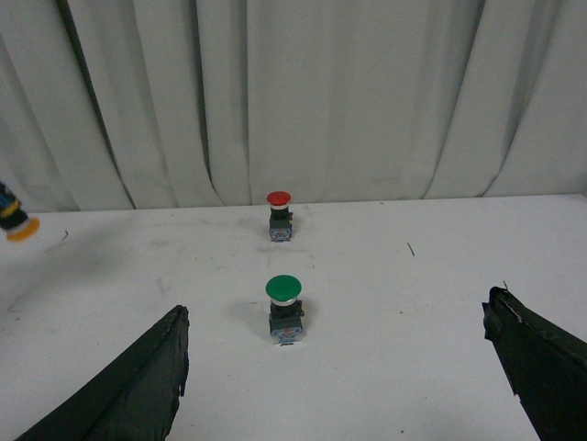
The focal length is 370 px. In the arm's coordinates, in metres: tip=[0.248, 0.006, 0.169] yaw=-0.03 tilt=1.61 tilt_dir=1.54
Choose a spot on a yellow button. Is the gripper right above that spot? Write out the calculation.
Yellow button: at (16, 223)
Going straight down, the gripper lands: below the image
Error right in the image ≈ -0.313 m
Error up in the image ≈ 0.268 m
Image right, in the arm's axes = (cos(yaw), sin(yaw)) = (cos(-0.03), sin(-0.03)) = (1.000, -0.030)
Image up, in the arm's axes = (-sin(yaw), cos(yaw)) = (0.030, 1.000)
Move = error right * image right + error up * image up = -0.313 * (1.000, -0.030) + 0.268 * (0.030, 1.000) = (-0.305, 0.277) m
Target = tip + move = (0.248, 0.006) + (-0.305, 0.277) = (-0.057, 0.283) m
Distance to move = sqrt((-0.305)^2 + 0.277^2) = 0.412 m
Lined up (within 0.02 m)? 0.412 >= 0.02, so no
